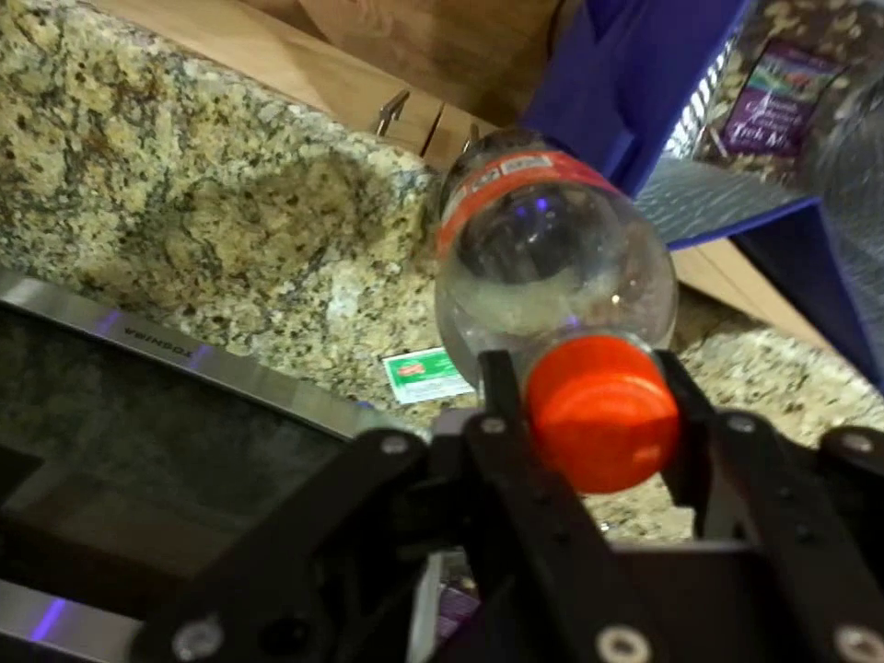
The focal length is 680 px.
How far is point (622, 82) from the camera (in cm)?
38.9
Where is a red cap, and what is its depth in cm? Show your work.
Position in the image: (600, 403)
Edges: (564, 343), (635, 484)
Span in pixels = sqrt((635 - 564)**2 + (484 - 343)**2) = 158 px
Physical span ~ 3.3 cm
Depth = focal length * physical span / span in pixels = 680 * 3.3 / 158 = 14.2 cm
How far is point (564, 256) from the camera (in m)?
0.186
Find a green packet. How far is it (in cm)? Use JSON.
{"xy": [421, 371], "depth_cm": 54.5}
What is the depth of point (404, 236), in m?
0.502
